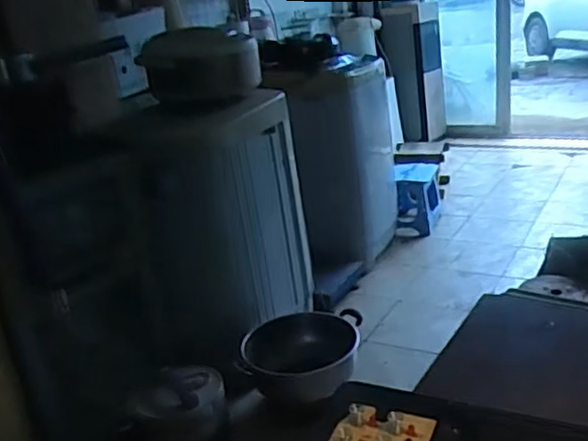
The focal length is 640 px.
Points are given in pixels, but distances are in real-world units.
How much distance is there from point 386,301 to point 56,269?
4.206ft

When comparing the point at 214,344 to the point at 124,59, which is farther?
the point at 124,59

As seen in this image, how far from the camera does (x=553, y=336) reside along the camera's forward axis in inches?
24.49

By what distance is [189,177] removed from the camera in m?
1.648

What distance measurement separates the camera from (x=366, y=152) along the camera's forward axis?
270.4cm

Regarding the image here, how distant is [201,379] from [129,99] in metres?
1.024

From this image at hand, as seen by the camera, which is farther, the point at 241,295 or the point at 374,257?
the point at 374,257

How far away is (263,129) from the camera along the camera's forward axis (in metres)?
1.884

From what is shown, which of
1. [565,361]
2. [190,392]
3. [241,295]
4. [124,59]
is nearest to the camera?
[565,361]

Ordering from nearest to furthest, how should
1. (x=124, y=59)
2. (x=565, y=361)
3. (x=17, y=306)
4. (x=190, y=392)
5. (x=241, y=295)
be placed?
(x=565, y=361)
(x=17, y=306)
(x=190, y=392)
(x=241, y=295)
(x=124, y=59)

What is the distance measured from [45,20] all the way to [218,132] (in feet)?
1.847

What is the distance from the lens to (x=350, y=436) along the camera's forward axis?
0.471 meters

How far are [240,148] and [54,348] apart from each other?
69.9 cm

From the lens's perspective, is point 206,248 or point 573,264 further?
point 573,264

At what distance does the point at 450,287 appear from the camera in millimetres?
2508

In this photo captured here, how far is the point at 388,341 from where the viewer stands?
2.065 metres

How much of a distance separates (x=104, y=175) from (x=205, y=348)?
542mm

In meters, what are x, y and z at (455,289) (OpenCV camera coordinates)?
(0.628, 0.267, 2.475)

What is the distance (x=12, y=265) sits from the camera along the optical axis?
1.391 metres

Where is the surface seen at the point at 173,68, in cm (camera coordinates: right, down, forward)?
(-33.2, -41.7, 177.6)

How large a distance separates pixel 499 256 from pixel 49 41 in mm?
1991

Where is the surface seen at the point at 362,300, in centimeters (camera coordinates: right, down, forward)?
(25.5, 29.6, 238.3)

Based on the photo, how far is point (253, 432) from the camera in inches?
73.48
